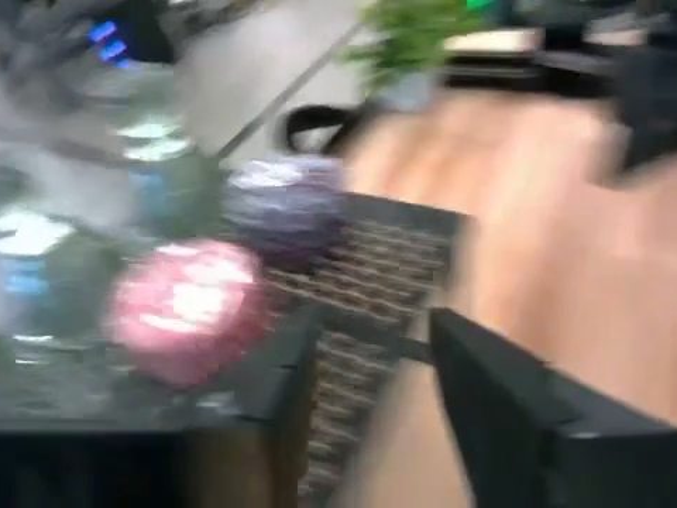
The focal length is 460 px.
If I drew a straight line from the point at (x=525, y=177) to the point at (x=236, y=411), how long would it be, in centimeters? Leave out the unit. -> 46.8
Which of the point at (x=525, y=177) or the point at (x=380, y=82) is the shorter distance from the camera? -> point at (x=525, y=177)
What's the camera's distance to the point at (x=574, y=304), in centimeters? Leave out the unit. -> 35.9
